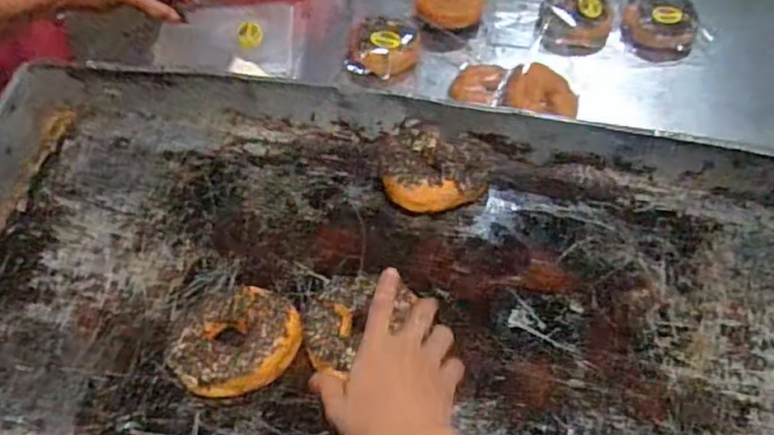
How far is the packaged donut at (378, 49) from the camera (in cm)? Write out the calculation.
Endpoints: (347, 50), (420, 50)
True span ≈ 9.9 cm
Span in the image = 420 - 347 = 73 px
Focal length ≈ 640 px
Distance = focal length * true span / span in the image = 640 * 9.9 / 73 = 86.8 cm
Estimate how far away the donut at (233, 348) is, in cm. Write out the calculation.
Endpoints: (169, 345), (301, 345)
True span ≈ 10.5 cm
Span in the image = 301 - 169 = 132 px
Distance = focal length * true span / span in the image = 640 * 10.5 / 132 = 50.9 cm
